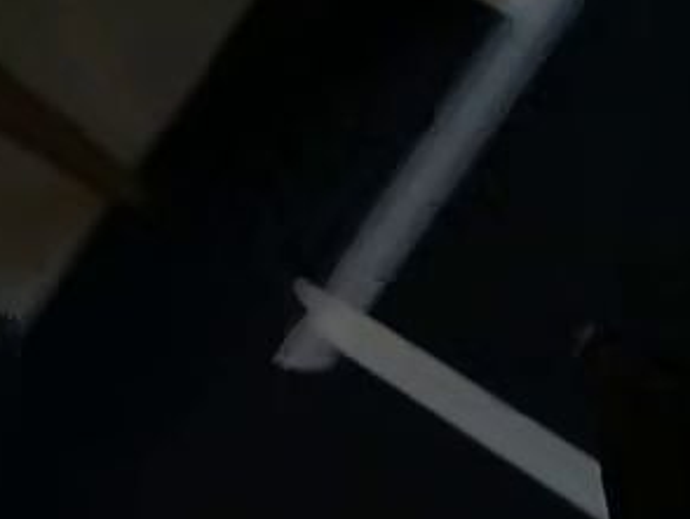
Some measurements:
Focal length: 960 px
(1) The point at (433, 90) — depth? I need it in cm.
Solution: 66.9
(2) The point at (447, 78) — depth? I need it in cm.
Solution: 67.1
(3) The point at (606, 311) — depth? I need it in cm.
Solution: 62.9
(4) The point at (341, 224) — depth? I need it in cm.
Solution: 64.0
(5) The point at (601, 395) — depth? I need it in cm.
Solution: 10.9
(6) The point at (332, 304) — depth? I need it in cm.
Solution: 62.5
